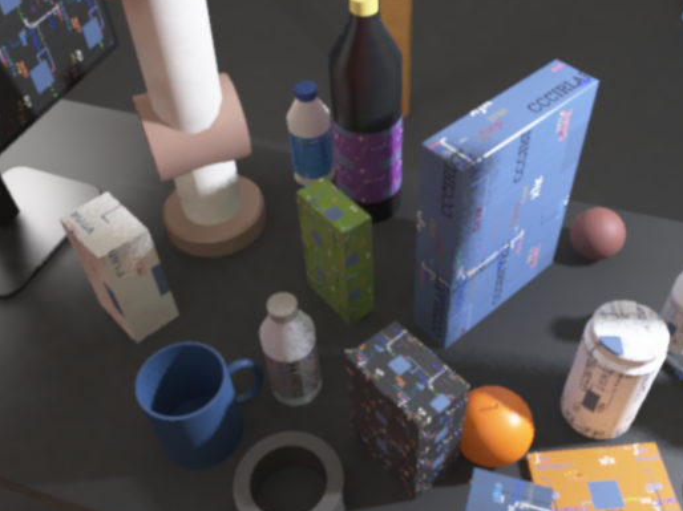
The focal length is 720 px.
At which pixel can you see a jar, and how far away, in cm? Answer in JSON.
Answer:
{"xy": [614, 368], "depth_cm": 65.9}

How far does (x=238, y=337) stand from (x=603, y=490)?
0.442 meters

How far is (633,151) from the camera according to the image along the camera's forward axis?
7.280 feet

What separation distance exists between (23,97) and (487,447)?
0.740m

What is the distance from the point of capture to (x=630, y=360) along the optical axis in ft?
2.118

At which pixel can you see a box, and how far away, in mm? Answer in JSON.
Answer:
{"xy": [121, 266], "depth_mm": 787}

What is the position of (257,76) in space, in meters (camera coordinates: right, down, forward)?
(-0.302, -0.642, 2.590)

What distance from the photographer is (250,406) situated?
80.5cm

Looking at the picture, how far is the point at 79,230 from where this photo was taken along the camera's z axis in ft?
2.585

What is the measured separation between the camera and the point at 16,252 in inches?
38.25

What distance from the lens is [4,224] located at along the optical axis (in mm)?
1004

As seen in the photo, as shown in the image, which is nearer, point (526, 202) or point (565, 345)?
point (526, 202)

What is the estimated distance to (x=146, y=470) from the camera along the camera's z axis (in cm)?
76.0

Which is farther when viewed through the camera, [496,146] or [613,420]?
[613,420]

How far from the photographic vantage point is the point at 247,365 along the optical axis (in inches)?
29.10

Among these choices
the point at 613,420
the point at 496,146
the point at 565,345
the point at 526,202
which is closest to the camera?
the point at 496,146

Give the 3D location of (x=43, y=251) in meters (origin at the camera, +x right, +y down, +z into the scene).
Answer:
(-0.399, -0.005, 0.971)

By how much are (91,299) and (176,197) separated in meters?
0.179

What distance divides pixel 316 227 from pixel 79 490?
0.374 m
